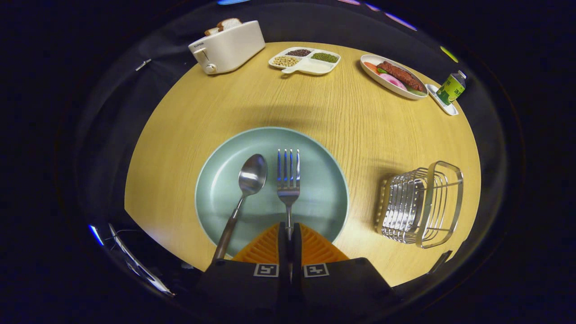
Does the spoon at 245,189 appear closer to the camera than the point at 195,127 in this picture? yes
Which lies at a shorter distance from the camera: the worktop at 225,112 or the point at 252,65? the worktop at 225,112
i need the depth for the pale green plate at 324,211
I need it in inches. approx. 6.8 in
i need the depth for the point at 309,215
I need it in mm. approx. 174 mm
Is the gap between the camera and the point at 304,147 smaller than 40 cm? yes
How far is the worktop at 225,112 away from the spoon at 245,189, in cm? approx. 17.2 cm
